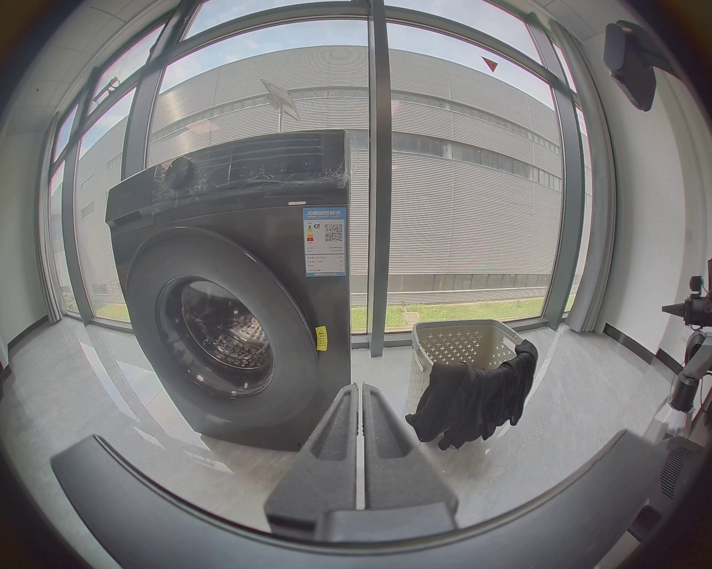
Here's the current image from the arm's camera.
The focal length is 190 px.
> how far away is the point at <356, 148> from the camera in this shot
Around 79.4 cm
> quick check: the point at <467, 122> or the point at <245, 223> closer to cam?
The point at <245, 223>
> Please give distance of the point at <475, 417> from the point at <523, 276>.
Around 117.9 cm
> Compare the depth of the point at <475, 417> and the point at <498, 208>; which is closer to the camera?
The point at <475, 417>
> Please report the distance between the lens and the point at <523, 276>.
Around 108.1 cm
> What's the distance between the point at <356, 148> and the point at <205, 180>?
Around 77.2 cm
